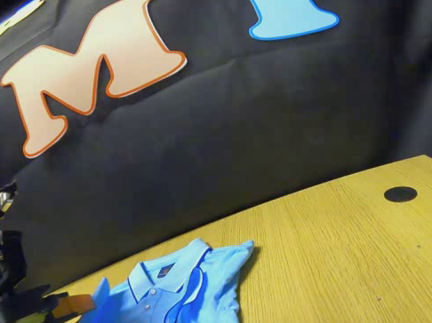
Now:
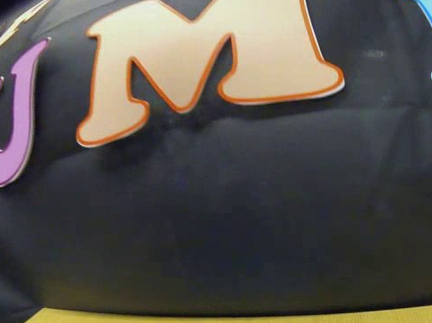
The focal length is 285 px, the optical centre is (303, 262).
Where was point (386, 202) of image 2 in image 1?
[239, 125]
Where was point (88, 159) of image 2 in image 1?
[36, 165]
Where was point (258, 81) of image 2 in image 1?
[129, 78]
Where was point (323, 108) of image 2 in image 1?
[176, 80]
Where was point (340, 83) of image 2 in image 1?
[184, 61]
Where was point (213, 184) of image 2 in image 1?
[124, 151]
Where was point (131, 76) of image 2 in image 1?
[46, 103]
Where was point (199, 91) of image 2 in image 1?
[95, 97]
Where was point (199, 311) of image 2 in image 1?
[146, 243]
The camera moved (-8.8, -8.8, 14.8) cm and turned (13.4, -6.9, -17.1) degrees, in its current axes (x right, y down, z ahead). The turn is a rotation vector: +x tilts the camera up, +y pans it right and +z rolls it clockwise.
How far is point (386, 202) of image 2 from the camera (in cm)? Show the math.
Same point in image 1: (239, 125)
Lens distortion: too large to triangulate
Depth by eye: about 32.9 cm
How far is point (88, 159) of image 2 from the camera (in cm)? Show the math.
Same point in image 1: (36, 165)
Lens distortion: too large to triangulate
Depth by eye: about 27.8 cm
